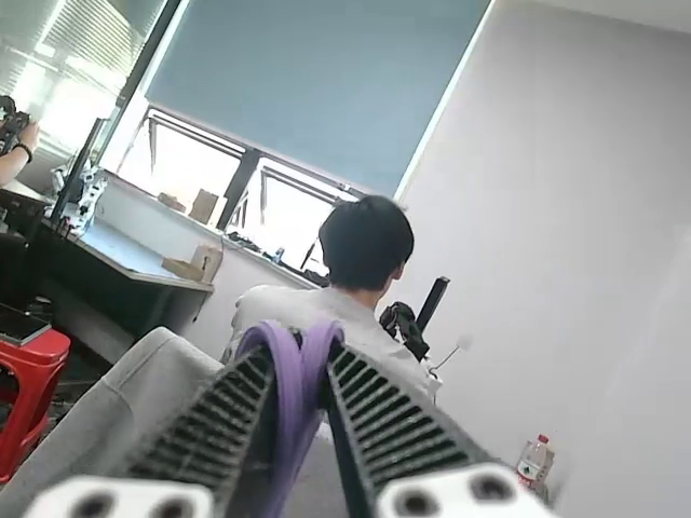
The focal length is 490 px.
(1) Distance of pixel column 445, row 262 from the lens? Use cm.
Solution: 219.6 cm
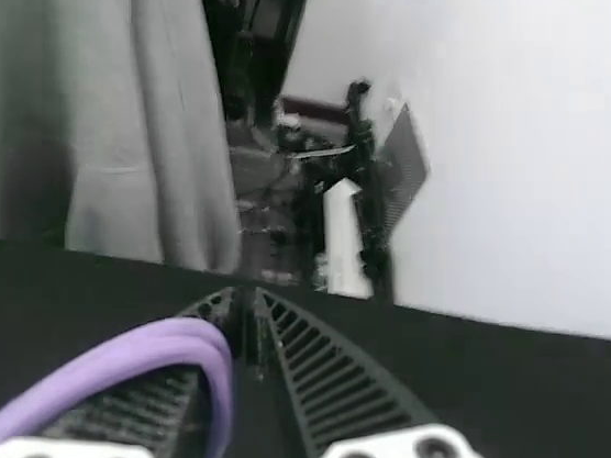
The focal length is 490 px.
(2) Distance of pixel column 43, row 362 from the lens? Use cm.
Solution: 28.1 cm
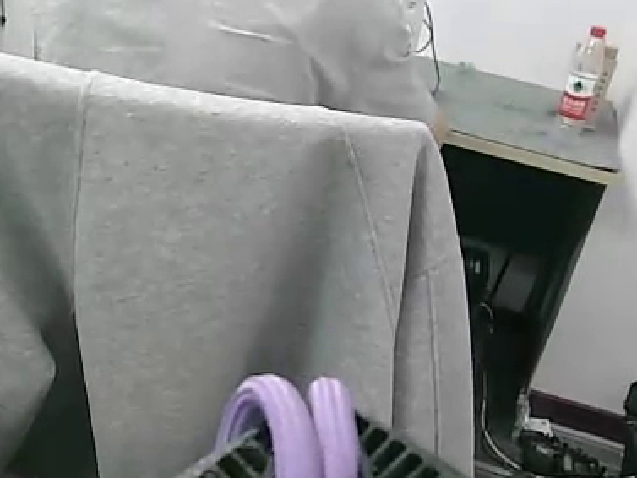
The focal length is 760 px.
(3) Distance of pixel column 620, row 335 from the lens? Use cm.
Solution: 164.9 cm
